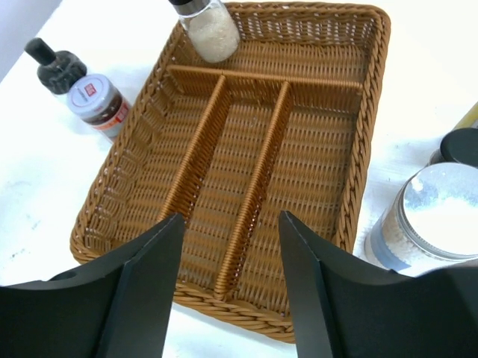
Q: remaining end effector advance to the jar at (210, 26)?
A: 285 millimeters
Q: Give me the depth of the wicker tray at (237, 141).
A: 388 millimeters
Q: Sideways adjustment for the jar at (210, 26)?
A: left by 29 millimeters
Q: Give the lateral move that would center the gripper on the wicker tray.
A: right by 3 millimeters
